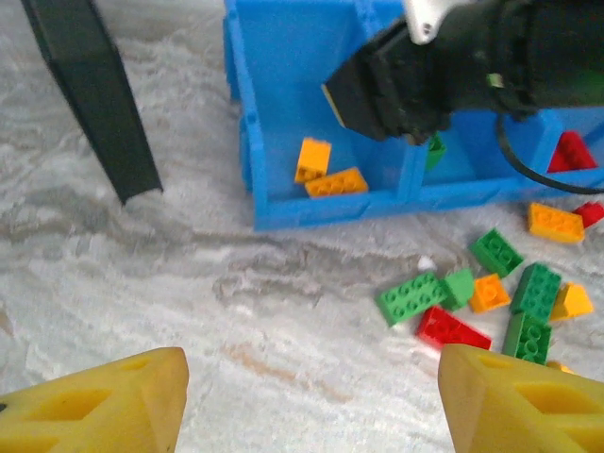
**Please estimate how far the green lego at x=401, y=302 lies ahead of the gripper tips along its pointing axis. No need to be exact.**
approx. 22 cm

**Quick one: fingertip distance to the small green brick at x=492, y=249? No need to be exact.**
approx. 37 cm

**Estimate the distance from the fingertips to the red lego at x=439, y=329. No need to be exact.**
approx. 30 cm

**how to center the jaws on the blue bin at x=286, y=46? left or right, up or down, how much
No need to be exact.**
left by 3 cm and up by 8 cm

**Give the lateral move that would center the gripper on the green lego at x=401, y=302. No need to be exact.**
right by 9 cm

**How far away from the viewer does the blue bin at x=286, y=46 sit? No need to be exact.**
approx. 44 cm

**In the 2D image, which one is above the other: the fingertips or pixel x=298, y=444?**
the fingertips

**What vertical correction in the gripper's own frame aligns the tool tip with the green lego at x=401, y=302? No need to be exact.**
down by 15 cm

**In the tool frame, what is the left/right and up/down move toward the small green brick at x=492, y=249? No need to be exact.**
right by 20 cm and down by 12 cm

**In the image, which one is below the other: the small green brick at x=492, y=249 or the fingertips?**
the fingertips

